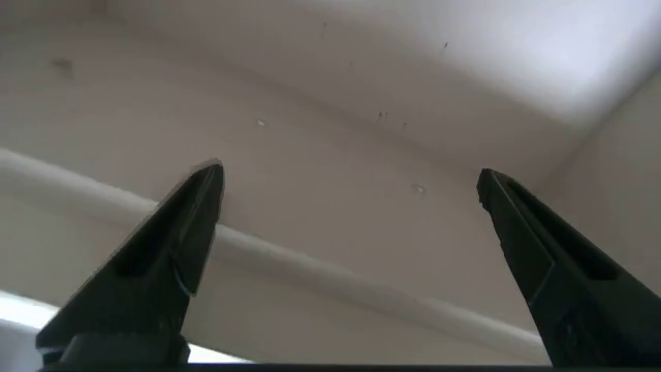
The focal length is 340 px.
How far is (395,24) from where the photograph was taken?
19.1cm

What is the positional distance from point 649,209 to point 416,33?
15.0cm

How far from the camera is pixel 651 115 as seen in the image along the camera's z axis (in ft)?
0.598

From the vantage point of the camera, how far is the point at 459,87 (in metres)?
0.209

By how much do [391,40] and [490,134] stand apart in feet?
0.304

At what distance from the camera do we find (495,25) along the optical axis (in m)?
0.184

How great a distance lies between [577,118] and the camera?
0.688ft

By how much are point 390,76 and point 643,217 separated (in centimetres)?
15.3

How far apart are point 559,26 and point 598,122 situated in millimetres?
70

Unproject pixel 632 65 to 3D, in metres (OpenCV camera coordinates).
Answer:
(0.169, -0.067, 0.187)

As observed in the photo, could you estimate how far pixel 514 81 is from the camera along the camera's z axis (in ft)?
0.661

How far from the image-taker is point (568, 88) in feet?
0.654

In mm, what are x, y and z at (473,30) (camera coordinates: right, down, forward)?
(80, -86, 187)

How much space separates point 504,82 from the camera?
203mm

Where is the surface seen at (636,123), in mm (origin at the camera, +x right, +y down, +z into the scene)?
(173, -35, 188)

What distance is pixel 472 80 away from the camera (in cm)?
20.5

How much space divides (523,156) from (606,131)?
0.047m

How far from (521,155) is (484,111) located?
1.80 inches
